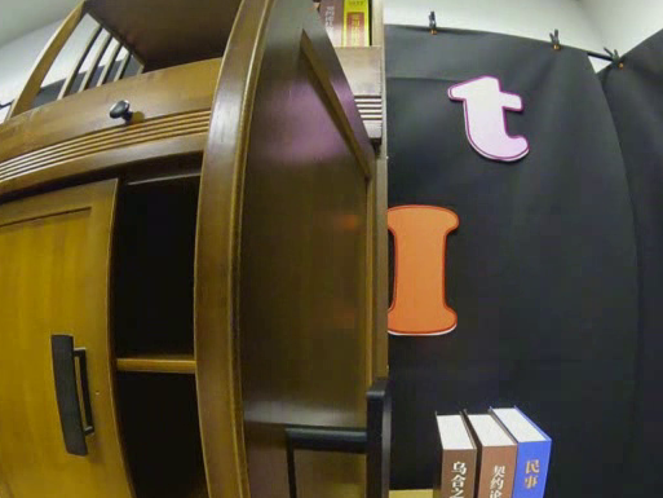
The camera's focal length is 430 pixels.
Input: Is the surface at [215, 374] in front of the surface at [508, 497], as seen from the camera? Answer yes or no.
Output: Yes
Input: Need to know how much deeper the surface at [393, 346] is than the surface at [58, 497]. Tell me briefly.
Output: Looks like 53.0 centimetres.
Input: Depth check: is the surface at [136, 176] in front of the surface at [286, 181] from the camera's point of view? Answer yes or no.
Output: No
